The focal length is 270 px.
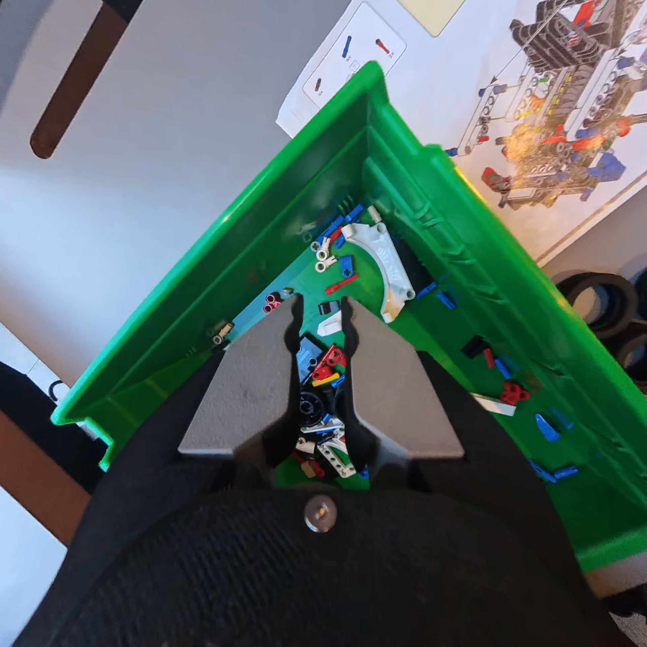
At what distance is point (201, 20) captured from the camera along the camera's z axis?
177 millimetres

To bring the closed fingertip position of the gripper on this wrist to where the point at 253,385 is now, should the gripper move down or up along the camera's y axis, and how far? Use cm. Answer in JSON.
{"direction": "down", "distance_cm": 3.4}

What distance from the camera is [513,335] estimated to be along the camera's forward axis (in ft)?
0.470

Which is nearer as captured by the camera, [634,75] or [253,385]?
[253,385]

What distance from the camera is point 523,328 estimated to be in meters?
0.127

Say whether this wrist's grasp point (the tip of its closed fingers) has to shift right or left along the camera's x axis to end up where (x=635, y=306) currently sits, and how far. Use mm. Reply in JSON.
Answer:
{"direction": "right", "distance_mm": 192}

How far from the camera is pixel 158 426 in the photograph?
6.9cm

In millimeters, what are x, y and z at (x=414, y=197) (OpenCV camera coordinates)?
(41, -57, 123)

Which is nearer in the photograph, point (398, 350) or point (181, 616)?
point (181, 616)

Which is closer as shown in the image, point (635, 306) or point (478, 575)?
point (478, 575)

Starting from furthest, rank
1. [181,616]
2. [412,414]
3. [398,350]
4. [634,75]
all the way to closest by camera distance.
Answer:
1. [634,75]
2. [398,350]
3. [412,414]
4. [181,616]

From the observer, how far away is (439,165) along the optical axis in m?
0.090

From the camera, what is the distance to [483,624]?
0.038m

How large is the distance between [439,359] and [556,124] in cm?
15.4

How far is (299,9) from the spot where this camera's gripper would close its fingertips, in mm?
180

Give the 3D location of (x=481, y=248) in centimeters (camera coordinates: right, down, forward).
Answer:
(6.2, -2.9, 10.6)

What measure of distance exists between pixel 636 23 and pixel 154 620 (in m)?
0.277

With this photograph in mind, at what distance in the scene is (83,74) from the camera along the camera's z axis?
7.67 inches

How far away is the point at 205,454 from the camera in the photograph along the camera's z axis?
0.207ft

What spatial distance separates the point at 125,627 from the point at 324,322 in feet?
0.579

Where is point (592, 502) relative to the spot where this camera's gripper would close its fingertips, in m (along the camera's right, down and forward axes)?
(0.185, 0.138, 0.035)

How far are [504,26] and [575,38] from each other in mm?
36

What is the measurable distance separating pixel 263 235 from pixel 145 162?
150 millimetres

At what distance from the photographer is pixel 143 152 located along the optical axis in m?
0.202

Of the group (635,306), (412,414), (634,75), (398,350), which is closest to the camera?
(412,414)

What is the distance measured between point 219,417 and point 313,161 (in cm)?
9.6

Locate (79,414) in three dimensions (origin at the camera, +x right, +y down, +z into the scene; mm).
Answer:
(-129, 48, 144)
